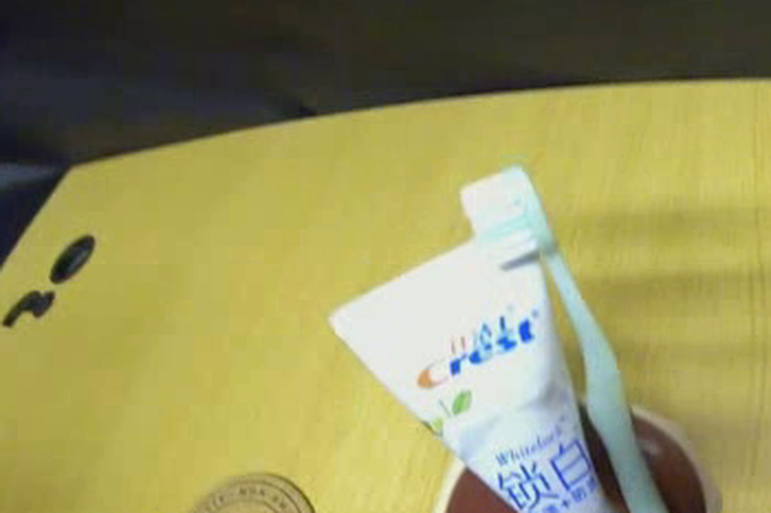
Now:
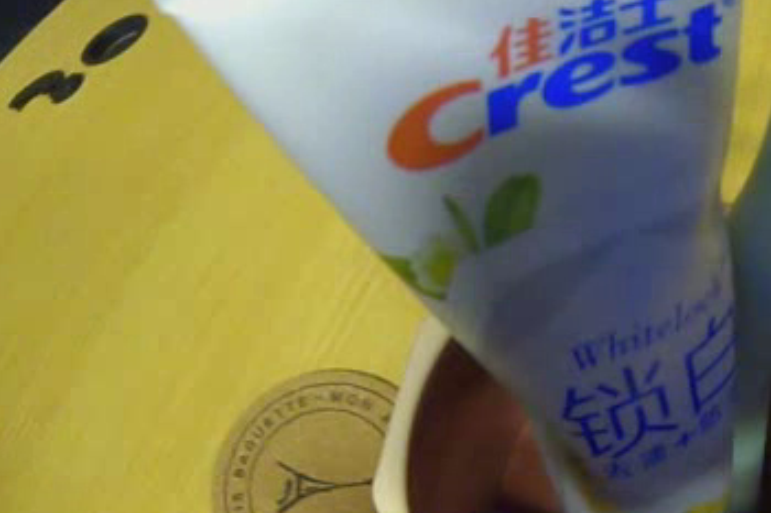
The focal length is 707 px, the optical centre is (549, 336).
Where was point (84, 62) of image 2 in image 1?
[53, 281]
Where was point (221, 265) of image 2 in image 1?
[163, 416]
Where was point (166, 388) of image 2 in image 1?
[137, 508]
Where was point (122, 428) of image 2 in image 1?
out of view
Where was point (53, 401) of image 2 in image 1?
out of view
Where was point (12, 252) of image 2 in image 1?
[21, 432]
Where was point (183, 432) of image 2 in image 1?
out of view
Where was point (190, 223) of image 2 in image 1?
[140, 390]
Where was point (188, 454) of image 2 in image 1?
out of view
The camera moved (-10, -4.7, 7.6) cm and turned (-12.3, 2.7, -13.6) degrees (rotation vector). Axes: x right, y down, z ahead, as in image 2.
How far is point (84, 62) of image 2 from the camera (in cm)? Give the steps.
In image 1: (53, 281)
Lens distortion: too large to triangulate
Estimated depth ~ 37.8 cm
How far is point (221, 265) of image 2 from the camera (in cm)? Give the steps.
In image 1: (163, 416)
Lens distortion: too large to triangulate
Estimated depth ~ 28.5 cm
